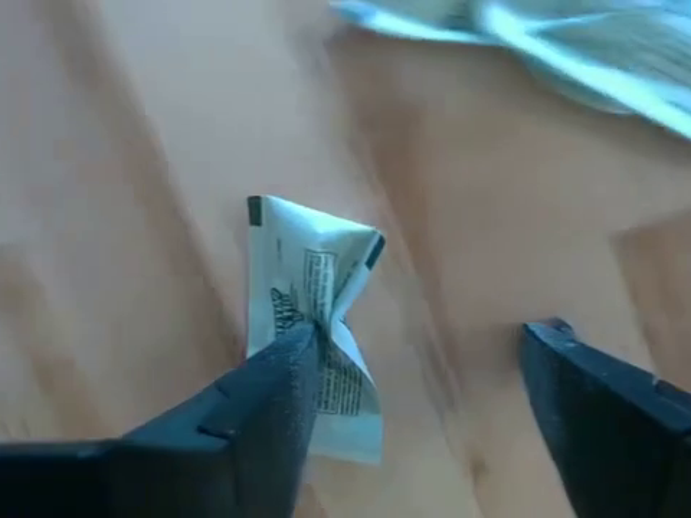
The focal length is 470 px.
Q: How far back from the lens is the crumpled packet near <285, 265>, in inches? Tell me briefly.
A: The z-distance from the camera to the crumpled packet near <285, 265> is 4 inches.
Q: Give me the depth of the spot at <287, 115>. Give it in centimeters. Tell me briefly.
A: The estimated depth of the spot at <287, 115> from the camera is 10 centimeters.
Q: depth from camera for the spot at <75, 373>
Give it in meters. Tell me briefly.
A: The z-distance from the camera to the spot at <75, 373> is 0.12 meters.
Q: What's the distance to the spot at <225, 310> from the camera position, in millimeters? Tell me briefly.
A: Relative to the camera, the spot at <225, 310> sits at a depth of 112 millimeters.
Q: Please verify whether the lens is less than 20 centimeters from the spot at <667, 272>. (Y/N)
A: Y
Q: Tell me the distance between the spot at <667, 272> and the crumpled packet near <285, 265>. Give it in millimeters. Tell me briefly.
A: The Euclidean distance from the spot at <667, 272> to the crumpled packet near <285, 265> measures 84 millimeters.
